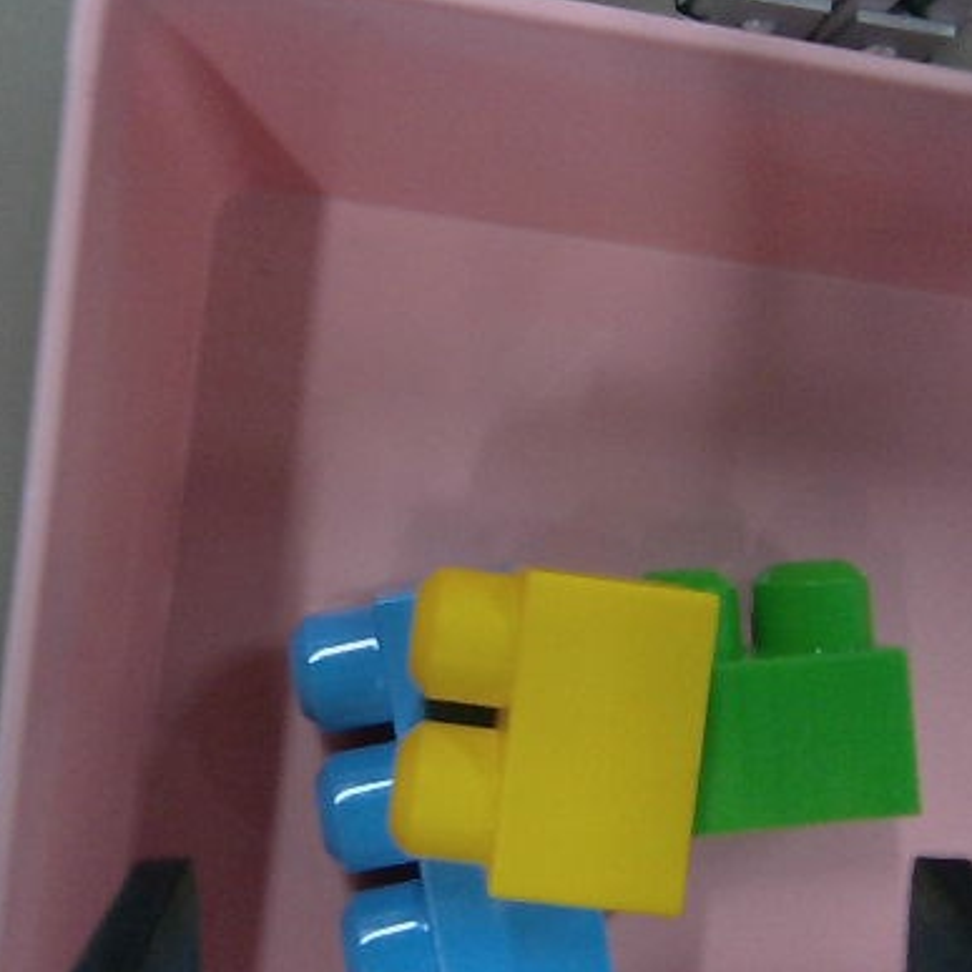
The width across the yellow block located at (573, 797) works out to 6.0 cm.
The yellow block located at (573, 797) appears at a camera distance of 23.1 cm.
